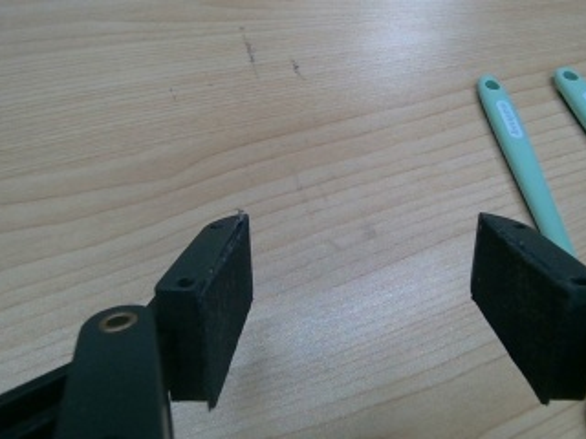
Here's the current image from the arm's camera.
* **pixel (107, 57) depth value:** 8 in
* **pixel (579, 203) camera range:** 7 in
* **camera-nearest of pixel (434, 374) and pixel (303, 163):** pixel (434, 374)
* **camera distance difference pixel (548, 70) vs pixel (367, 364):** 3 in
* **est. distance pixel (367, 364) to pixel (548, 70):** 8 in
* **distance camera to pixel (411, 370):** 5 in
